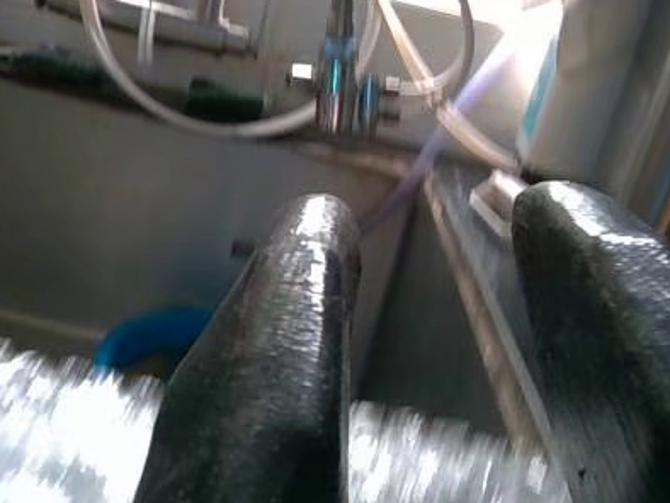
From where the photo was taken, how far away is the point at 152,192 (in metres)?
0.564

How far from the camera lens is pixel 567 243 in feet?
0.253

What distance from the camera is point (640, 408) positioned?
0.062 meters

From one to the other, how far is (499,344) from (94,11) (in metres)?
0.411

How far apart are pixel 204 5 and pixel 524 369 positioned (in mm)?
396

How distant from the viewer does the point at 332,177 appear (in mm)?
558

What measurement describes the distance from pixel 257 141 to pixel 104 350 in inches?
8.00

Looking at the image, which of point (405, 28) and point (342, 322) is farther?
point (405, 28)

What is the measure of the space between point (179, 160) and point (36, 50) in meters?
0.150

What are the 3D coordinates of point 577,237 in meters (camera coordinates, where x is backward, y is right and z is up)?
(-0.076, 0.027, 0.002)

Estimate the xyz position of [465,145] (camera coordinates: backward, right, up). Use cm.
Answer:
(-52.5, 10.0, 8.4)

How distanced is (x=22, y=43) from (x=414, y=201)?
377 millimetres

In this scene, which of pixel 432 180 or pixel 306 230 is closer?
pixel 306 230

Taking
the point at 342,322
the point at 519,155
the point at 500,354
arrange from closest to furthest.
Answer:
the point at 342,322 → the point at 500,354 → the point at 519,155

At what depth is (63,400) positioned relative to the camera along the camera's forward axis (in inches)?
6.30

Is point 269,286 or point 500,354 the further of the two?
point 500,354

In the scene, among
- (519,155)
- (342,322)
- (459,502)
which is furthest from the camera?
(519,155)

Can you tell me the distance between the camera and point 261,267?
7.4 cm

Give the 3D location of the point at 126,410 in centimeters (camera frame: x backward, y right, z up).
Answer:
(-16.1, -4.9, -3.7)

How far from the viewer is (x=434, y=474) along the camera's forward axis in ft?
0.526

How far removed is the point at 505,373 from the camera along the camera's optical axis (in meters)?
0.274

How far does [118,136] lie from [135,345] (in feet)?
0.564

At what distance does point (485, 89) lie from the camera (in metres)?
0.590
